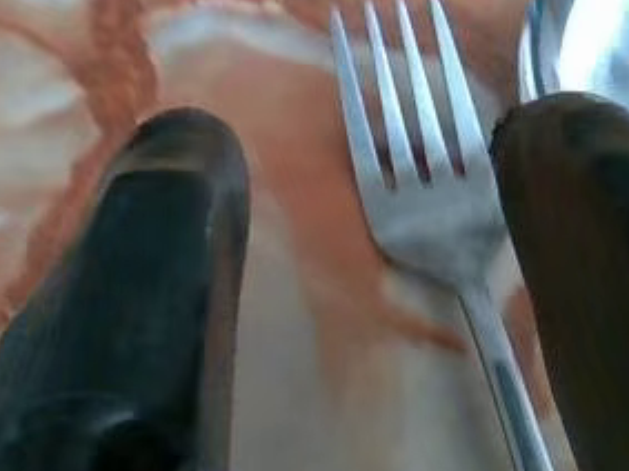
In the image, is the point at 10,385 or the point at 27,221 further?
the point at 27,221

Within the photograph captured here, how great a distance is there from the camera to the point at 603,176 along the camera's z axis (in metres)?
0.080

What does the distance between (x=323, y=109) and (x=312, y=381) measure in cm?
5.5

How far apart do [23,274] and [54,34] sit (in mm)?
60

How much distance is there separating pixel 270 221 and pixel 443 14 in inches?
2.27

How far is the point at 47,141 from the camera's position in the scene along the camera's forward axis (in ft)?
0.543

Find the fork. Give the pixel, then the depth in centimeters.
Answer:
(443,207), 14.8 centimeters

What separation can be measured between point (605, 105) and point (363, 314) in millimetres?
56

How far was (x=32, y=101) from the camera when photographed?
0.172 metres

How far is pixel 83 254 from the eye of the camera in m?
0.071

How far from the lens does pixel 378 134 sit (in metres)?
0.159

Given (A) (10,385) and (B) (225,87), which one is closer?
(A) (10,385)

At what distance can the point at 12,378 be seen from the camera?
6.5 centimetres

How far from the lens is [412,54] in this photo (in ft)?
0.561

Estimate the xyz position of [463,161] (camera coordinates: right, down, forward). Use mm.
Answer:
(25, -13, 153)

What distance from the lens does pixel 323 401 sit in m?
0.133

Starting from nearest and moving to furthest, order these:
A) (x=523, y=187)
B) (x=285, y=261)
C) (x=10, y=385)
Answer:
(x=10, y=385)
(x=523, y=187)
(x=285, y=261)

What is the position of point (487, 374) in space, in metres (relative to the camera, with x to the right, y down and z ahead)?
(0.025, 0.020, 0.133)
